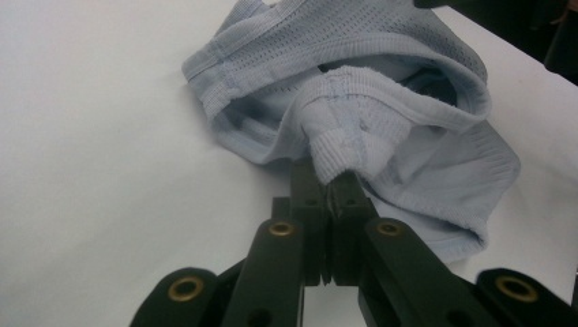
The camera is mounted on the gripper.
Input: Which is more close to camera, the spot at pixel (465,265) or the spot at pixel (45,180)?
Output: the spot at pixel (45,180)
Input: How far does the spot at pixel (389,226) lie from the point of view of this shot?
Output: 0.073 metres
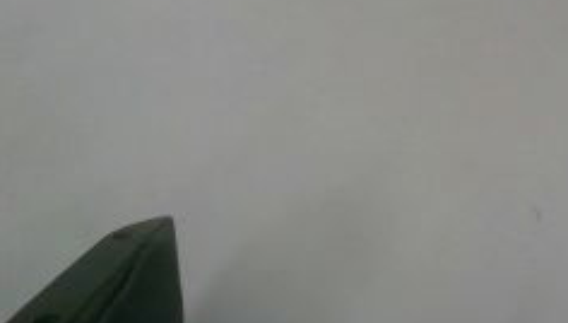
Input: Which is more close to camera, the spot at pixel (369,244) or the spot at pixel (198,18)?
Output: the spot at pixel (369,244)
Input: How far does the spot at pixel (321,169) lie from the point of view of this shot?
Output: 0.159 metres
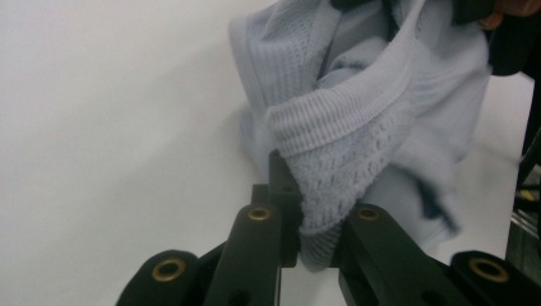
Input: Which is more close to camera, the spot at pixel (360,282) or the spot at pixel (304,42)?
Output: the spot at pixel (360,282)
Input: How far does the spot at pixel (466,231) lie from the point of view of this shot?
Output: 0.230 metres
